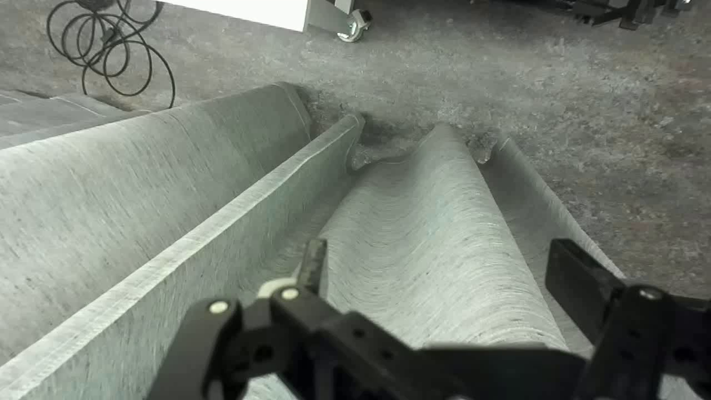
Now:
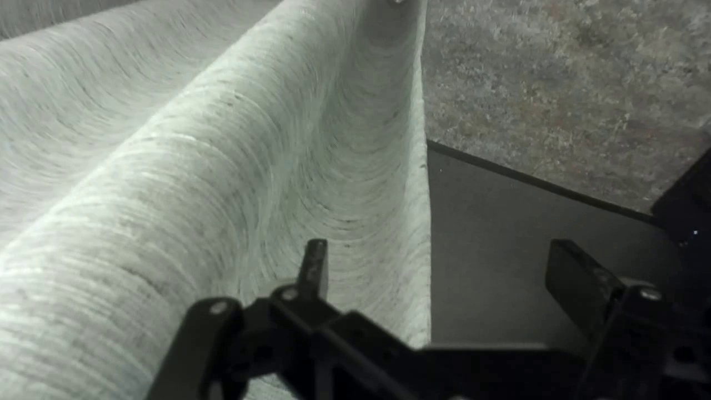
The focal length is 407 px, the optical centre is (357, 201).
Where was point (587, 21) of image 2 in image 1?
[669, 137]
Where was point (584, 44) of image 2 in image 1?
[674, 157]
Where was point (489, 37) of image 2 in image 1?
[574, 171]
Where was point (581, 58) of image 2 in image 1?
[676, 169]
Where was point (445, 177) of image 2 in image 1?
hidden
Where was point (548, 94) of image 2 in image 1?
[654, 209]
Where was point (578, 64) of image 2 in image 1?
[675, 176]
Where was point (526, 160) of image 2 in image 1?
[654, 277]
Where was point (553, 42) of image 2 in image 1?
[641, 162]
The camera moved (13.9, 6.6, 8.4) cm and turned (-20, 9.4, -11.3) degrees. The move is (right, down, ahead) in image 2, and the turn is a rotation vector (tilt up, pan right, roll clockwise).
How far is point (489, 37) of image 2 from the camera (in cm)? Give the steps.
Match in image 1: (574, 171)
Lens distortion: small
With the camera's turn undone = (574, 171) rotated by (20, -9.4, 11.3) degrees = (522, 65)
Shift in x = 522 - 489 = 33 px
Pixels from centre = 522 - 357 = 165 px
Depth = (focal length * move right - pixels from centre * move ahead) / shift = (407 * 13.9 - 165 * 8.4) / 33 = (5657.3 - 1386) / 33 = 4271.3 / 33 = 129.4 cm
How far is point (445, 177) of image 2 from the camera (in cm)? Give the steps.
Match in image 1: hidden, so can't triangulate
Depth ~ 160.4 cm
